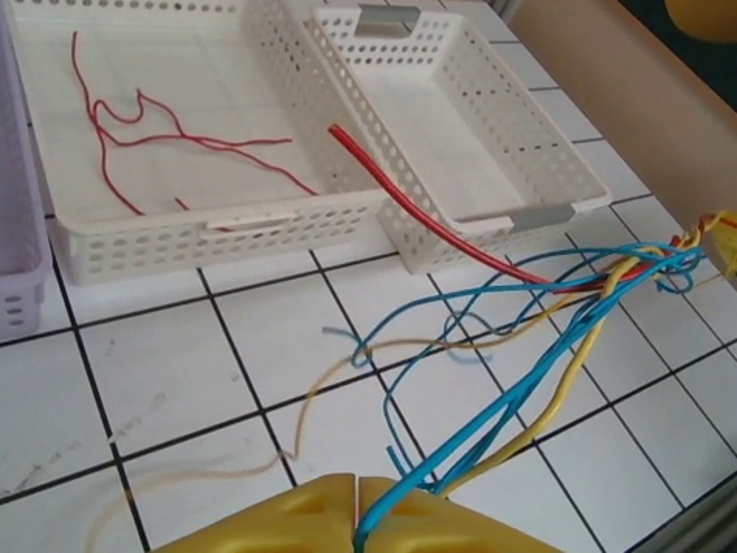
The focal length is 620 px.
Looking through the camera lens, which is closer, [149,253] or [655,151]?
[149,253]

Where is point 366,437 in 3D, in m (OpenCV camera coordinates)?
(-0.001, 0.117, 0.445)

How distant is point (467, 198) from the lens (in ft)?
2.120

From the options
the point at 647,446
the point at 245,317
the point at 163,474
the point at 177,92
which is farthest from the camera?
the point at 177,92

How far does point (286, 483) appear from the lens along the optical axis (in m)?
0.403

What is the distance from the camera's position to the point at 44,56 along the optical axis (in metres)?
0.543

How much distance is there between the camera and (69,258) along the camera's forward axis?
40.0cm

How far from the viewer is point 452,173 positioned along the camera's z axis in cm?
65.9

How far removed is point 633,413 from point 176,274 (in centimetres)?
41.4

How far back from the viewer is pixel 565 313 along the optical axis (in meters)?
0.603

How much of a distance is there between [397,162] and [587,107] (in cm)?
49.5

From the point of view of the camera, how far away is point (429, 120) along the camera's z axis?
70.1 cm

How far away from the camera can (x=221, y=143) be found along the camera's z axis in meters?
0.558

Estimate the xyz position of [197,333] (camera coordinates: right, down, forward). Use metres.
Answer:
(-0.125, 0.041, 0.444)

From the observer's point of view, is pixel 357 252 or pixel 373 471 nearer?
pixel 373 471

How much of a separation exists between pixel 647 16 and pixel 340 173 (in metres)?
0.530

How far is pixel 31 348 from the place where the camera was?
392 mm

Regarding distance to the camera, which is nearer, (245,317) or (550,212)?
(245,317)

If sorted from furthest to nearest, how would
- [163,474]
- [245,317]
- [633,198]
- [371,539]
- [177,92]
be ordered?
[633,198] > [177,92] > [245,317] > [163,474] > [371,539]

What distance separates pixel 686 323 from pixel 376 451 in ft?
1.327

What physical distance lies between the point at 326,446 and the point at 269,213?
0.169m

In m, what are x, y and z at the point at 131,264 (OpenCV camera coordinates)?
(-0.169, -0.008, 0.428)

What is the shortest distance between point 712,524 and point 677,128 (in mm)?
510
